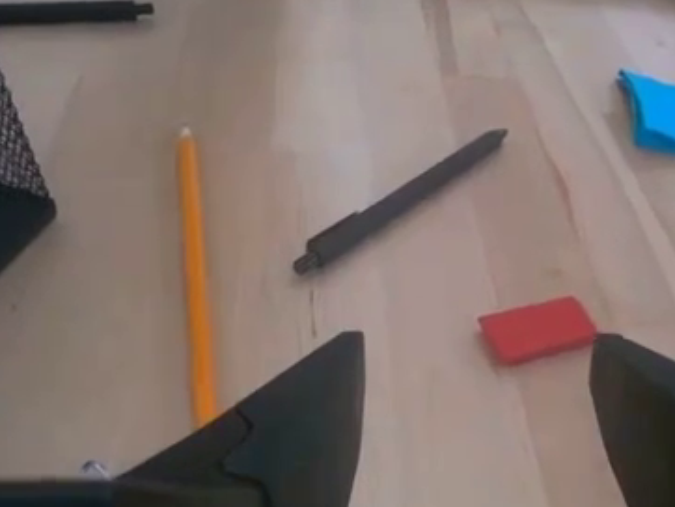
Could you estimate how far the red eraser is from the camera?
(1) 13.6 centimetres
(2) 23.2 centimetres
2
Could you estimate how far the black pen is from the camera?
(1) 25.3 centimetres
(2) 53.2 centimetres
1
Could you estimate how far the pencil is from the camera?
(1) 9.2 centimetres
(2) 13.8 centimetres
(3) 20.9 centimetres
3
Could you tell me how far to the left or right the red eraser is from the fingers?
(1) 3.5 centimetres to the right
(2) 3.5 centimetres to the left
1
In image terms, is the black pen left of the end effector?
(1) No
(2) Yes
2
